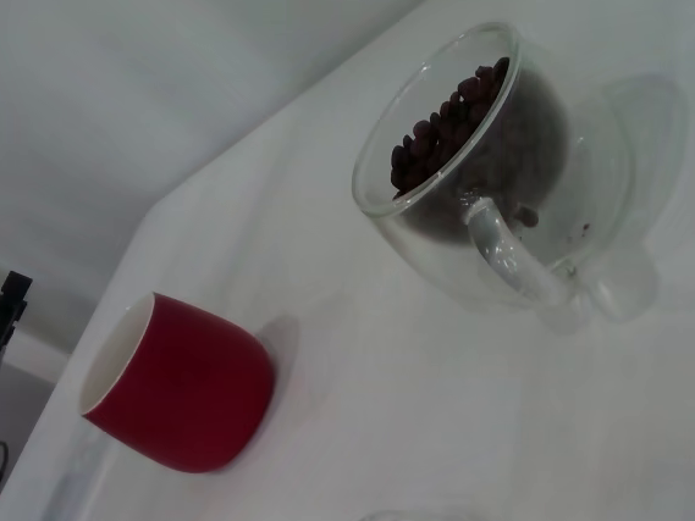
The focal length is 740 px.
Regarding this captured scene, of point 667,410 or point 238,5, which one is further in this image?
point 238,5

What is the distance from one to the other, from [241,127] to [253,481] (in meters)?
0.485

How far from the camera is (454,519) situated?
0.272 m

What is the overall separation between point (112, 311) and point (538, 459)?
708mm

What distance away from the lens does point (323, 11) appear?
0.627 metres

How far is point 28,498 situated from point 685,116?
2.341ft

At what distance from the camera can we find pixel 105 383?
0.423 metres

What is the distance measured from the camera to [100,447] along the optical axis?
64.8 cm

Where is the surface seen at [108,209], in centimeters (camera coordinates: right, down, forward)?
(-34.7, -7.5, 107.9)

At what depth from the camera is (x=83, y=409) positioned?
0.416 metres

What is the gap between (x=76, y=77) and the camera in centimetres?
82.2

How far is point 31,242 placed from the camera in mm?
1275

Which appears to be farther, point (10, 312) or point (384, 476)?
point (10, 312)

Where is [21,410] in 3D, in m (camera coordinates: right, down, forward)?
(-0.757, 0.349, 1.737)

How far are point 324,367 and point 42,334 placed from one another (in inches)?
60.26

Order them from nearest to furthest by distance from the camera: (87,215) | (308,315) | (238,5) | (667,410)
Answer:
1. (667,410)
2. (308,315)
3. (238,5)
4. (87,215)

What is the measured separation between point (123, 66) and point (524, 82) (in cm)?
60.9

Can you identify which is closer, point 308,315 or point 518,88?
point 518,88

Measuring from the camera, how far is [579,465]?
0.241 meters

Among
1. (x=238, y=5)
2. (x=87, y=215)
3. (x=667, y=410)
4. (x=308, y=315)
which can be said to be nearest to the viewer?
(x=667, y=410)

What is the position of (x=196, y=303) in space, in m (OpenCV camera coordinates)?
(-0.131, 0.037, 0.642)

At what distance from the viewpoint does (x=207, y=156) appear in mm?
877

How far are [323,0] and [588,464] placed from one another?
1.577 feet
